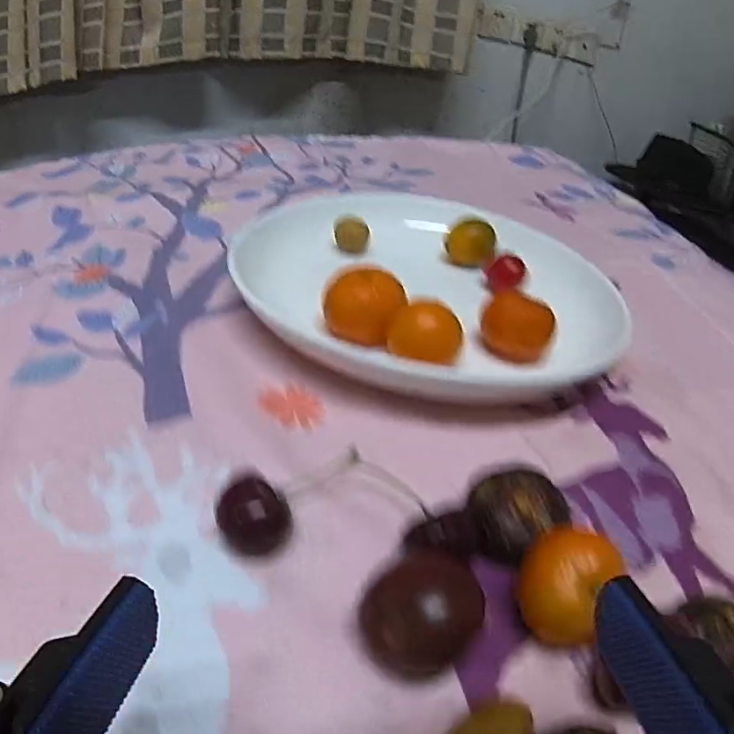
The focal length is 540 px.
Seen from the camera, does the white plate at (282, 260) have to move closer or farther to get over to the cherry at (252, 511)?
Closer.
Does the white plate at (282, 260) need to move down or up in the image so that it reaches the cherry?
Down.
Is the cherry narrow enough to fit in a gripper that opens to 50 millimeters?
Yes.
